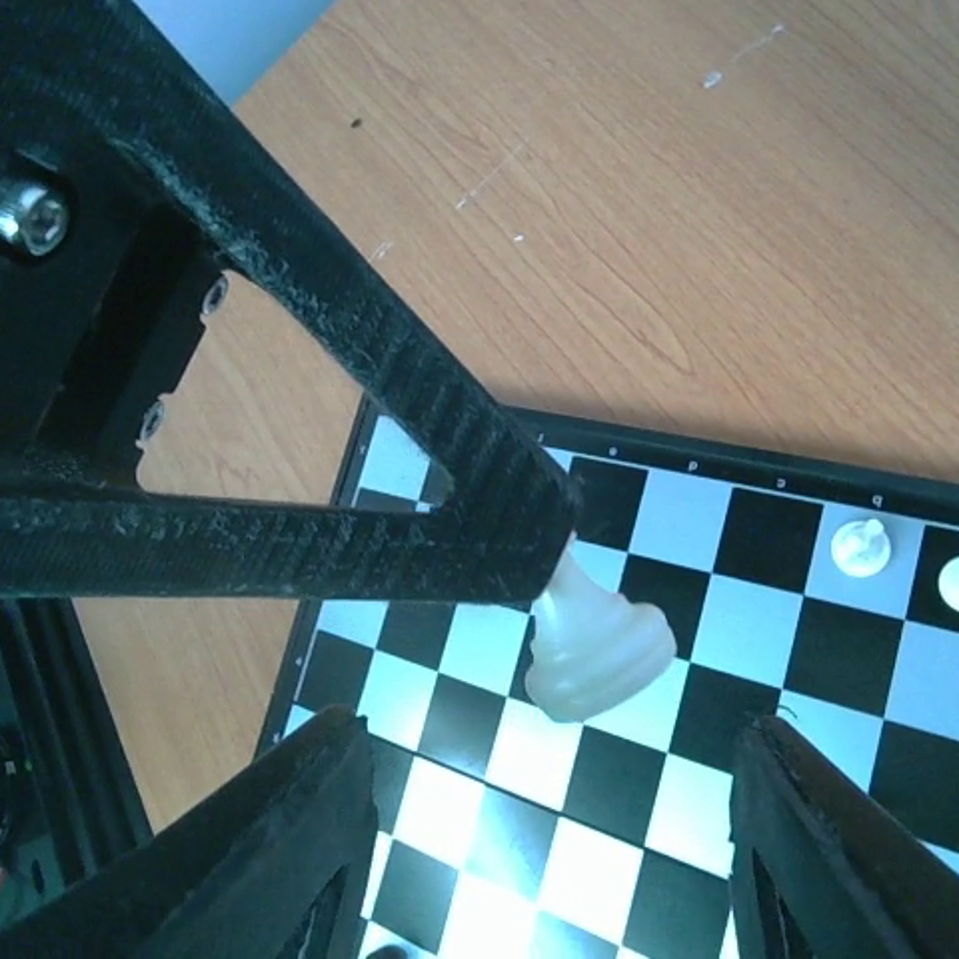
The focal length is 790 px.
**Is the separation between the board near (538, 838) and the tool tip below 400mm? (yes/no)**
Yes.

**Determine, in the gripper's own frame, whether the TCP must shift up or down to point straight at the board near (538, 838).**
Down.

